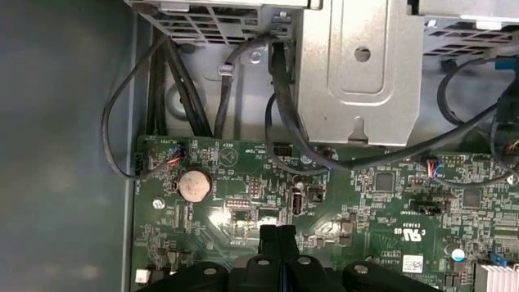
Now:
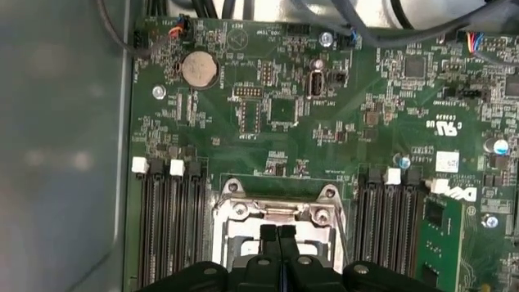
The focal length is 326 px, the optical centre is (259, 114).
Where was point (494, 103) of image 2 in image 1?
[454, 213]
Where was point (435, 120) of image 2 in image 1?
[402, 228]
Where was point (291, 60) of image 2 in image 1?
[276, 175]
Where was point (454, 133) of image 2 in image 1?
[419, 239]
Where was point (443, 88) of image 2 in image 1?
[409, 200]
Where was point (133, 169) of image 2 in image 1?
[137, 280]
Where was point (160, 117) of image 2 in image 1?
[160, 225]
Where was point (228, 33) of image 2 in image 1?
[220, 152]
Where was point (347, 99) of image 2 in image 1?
[325, 210]
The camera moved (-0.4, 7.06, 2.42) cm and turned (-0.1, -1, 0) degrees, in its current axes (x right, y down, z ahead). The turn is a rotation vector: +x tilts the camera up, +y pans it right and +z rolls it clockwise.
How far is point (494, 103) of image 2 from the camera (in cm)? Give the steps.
Match in image 1: (454, 213)
Lens distortion: small
Without the rotation = (454, 213) rotated by (0.1, 1, 0) degrees = (462, 213)
Disparity in y = 213 - 103 = 110 px
Pixels from centre = 213 - 114 = 99 px
Depth = (focal length * move down - pixels from centre * move ahead) / disparity = (326 * 7.06 - 99 * 2.42) / 110 = (2301.56 - 239.58) / 110 = 2061.98 / 110 = 18.7 cm
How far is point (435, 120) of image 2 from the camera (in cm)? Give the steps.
Match in image 1: (402, 228)
Lens distortion: small
Without the rotation = (402, 228) rotated by (0.1, 1, 0) degrees = (409, 228)
Disparity in y = 228 - 120 = 108 px
Pixels from centre = 228 - 114 = 114 px
Depth = (focal length * move down - pixels from centre * move ahead) / disparity = (326 * 7.06 - 114 * 2.42) / 108 = (2301.56 - 275.88) / 108 = 2025.68 / 108 = 18.8 cm
